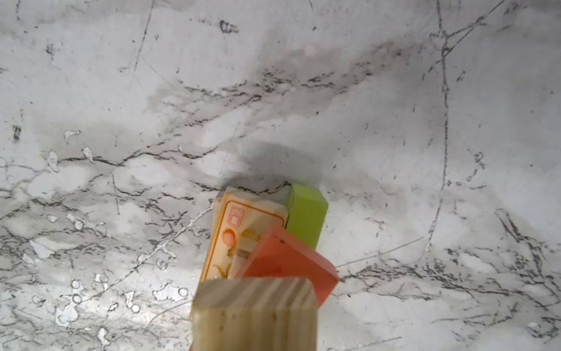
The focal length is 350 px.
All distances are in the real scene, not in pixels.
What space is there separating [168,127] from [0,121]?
84mm

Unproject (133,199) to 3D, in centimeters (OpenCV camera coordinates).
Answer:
(-7.6, 1.2, 17.4)

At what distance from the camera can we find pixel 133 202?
17.4 cm

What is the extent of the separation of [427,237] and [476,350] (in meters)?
0.070

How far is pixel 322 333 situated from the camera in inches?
7.34

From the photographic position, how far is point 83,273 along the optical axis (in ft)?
0.584

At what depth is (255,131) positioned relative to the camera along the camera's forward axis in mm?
171

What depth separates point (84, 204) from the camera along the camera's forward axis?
173 millimetres

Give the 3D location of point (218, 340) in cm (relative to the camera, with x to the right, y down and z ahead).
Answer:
(-1.5, 3.6, 7.6)

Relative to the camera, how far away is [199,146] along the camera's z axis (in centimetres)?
17.1

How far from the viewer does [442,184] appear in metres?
0.177

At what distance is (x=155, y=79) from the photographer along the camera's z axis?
6.56 inches

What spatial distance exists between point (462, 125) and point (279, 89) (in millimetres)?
89

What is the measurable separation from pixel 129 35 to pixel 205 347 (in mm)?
142

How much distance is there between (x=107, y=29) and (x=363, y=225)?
152 mm

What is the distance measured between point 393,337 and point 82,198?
0.181m

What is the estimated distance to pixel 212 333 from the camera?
76 mm

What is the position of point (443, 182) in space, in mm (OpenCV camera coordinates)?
(80, 4, 177)
